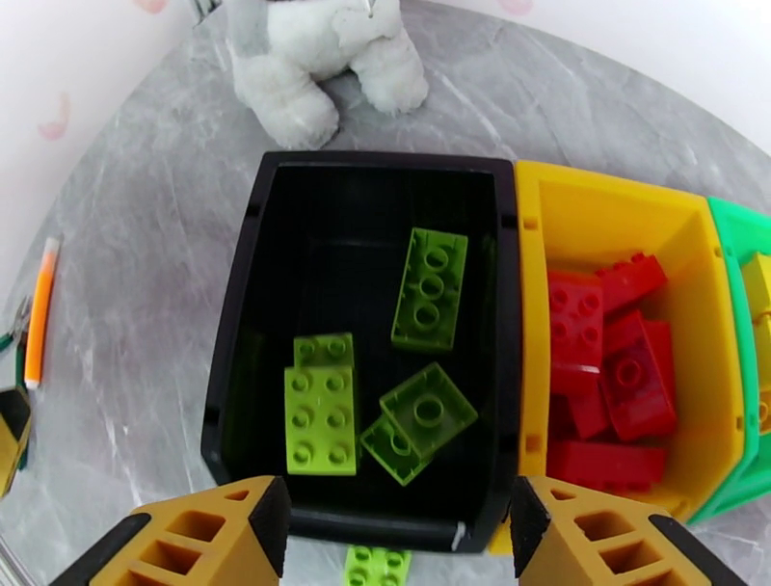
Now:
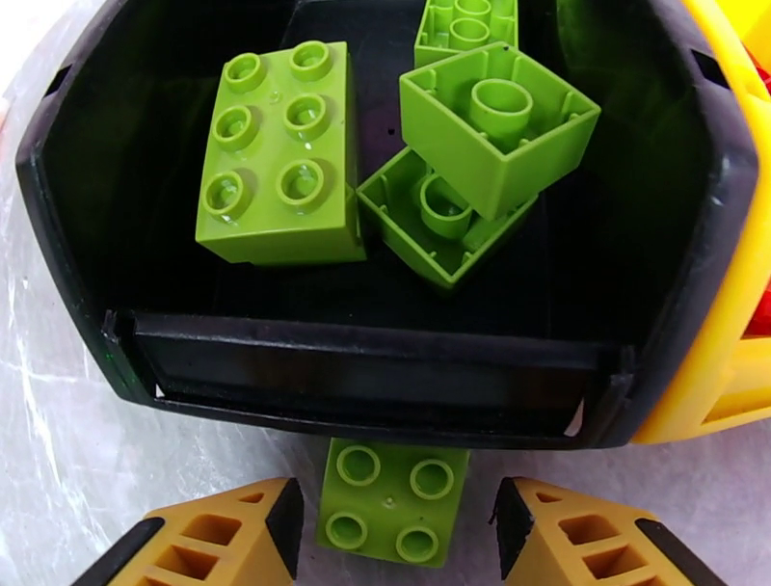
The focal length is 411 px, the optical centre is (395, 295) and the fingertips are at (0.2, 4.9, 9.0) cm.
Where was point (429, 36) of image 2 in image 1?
[400, 325]
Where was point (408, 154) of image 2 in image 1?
[385, 417]
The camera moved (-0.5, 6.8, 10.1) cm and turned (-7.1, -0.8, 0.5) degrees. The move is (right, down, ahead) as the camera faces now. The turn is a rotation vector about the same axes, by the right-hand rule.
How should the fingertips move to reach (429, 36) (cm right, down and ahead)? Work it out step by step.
Match in image 1: (400, 325)
Lens distortion: too large to triangulate
Depth by eye ≈ 11.1 cm
Right of the camera ≈ 1.1 cm
Down from the camera ≈ -8.4 cm
Offset = (right, down, depth) - fingertips = (1.1, -8.4, 11.1) - (0.2, 4.9, 9.0) = (0.9, -13.3, 2.1) cm
Would closing now pinch that exact spot? no
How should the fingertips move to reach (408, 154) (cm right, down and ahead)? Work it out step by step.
Match in image 1: (385, 417)
Lens distortion: small
With the camera's turn undone = (385, 417) rotated by (7.1, 0.8, -0.5) degrees = (392, 363)
Parallax in y = 363 - 154 = 209 px
Pixels from centre = 363 - 295 = 68 px
Depth = (focal length * move down - pixels from centre * move ahead) / parallax = (411 * 6.8 - 68 * 10.1) / 209 = (2794.8 - 686.8) / 209 = 2108 / 209 = 10.1 cm
Right of the camera ≈ 0.3 cm
Down from the camera ≈ -3.6 cm
Offset = (right, down, depth) - fingertips = (0.3, -3.6, 10.1) - (0.2, 4.9, 9.0) = (0.1, -8.5, 1.1) cm
Would closing now pinch that exact spot? no
